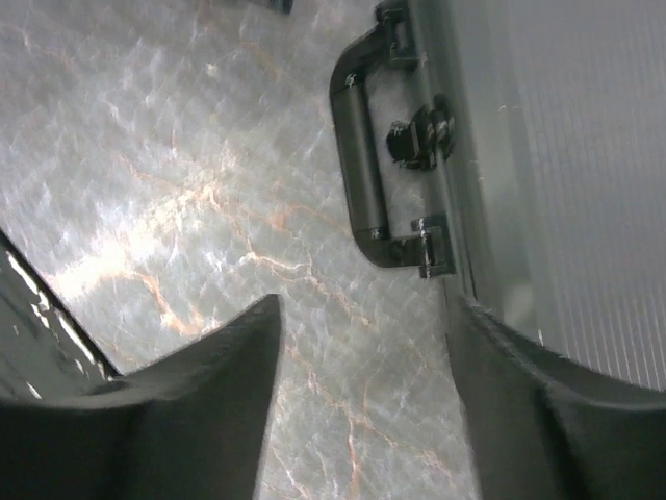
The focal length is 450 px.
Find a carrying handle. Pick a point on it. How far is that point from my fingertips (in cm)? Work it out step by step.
Where the fingertips would meet: pixel (365, 302), depth ≈ 15.0 cm
Carrying handle: pixel (392, 252), depth ≈ 26.9 cm
Ahead = object depth - fingertip depth = 26.9 - 15.0 = 11.9 cm
Right of the fingertips ≈ 1.5 cm
Down from the fingertips ≈ -1.6 cm
Total distance = √(ahead² + right² + down²) = √(11.9² + 1.5² + (-1.6)²) = 12.1 cm
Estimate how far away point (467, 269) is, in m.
0.230
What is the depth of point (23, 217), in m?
0.272
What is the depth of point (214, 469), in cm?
8.3
